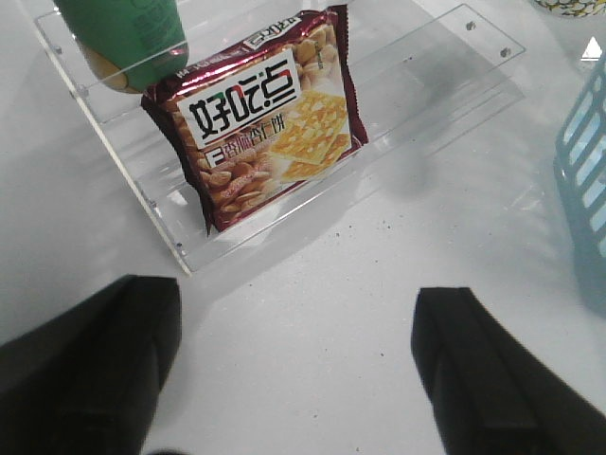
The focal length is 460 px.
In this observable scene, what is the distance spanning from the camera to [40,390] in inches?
2.73

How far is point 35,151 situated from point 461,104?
37.9cm

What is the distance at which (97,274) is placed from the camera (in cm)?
34.9

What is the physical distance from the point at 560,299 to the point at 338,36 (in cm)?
24.0

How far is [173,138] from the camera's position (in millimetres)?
287

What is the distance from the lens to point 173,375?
311 mm

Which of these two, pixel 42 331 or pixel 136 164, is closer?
pixel 42 331

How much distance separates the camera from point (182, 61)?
29.0 centimetres

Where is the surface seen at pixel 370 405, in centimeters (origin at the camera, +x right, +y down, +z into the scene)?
(4.3, 12.7, 30.0)

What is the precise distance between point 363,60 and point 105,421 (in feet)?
1.408

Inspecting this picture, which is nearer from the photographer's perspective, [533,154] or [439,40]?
[533,154]

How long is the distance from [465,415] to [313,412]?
0.796 feet

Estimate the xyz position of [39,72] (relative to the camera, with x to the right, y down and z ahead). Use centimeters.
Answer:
(-25.6, -13.0, 45.4)

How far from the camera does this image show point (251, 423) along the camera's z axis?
29.6 cm

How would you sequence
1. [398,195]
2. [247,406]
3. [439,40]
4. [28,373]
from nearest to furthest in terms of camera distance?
[28,373] → [247,406] → [398,195] → [439,40]

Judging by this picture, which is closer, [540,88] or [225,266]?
[225,266]

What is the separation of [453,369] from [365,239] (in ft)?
0.903

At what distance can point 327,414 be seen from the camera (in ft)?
0.976

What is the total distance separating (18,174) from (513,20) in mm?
489

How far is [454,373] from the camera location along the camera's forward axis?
0.083 meters

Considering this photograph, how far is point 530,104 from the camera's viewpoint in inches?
16.57

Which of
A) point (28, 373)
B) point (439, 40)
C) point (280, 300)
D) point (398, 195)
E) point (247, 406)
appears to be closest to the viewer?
point (28, 373)

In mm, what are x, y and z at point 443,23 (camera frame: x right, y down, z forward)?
(142, -186, 476)
